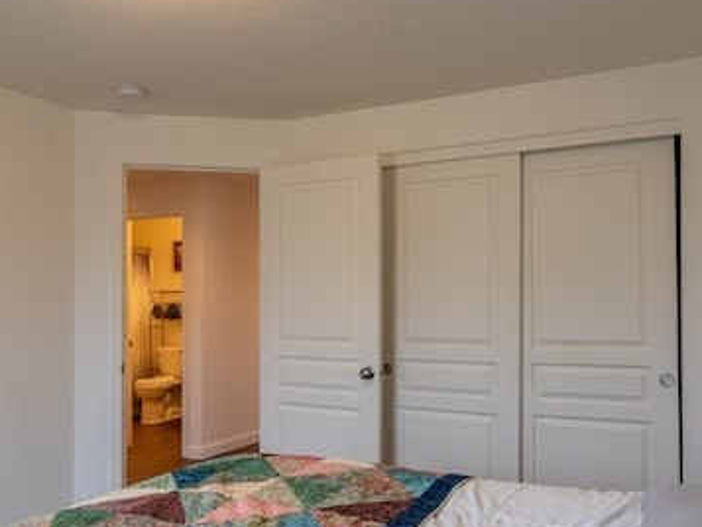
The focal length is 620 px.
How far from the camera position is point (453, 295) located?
3.21 m

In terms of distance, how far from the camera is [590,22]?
2385 millimetres

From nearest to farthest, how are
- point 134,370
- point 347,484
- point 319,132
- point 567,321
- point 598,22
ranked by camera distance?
point 347,484 → point 598,22 → point 567,321 → point 319,132 → point 134,370

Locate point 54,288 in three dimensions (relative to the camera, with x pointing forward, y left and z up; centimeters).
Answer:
(338, 159, -14)

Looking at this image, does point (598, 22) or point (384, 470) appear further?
point (598, 22)

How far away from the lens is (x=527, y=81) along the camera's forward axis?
3019 millimetres

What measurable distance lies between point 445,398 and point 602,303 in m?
0.92

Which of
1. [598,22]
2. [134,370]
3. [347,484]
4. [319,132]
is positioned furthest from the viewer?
[134,370]

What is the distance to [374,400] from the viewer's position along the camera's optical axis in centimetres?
317

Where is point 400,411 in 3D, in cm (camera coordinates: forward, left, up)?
(332, -27, -81)

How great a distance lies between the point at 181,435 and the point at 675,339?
13.3ft

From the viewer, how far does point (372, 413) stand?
3.18 meters

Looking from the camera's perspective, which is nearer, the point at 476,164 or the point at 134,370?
the point at 476,164

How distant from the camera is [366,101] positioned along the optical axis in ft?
10.9

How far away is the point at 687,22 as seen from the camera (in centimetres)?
238

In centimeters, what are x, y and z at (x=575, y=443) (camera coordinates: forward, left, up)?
(287, -107, -86)

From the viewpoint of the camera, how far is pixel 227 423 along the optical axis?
517 centimetres

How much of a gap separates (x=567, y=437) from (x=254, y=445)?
3.25 meters

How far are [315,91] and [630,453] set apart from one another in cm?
230

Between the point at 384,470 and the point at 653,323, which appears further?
the point at 653,323

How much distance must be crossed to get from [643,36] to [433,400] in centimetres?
194

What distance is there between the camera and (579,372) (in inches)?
113

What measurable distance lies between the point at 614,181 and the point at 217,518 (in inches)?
91.7
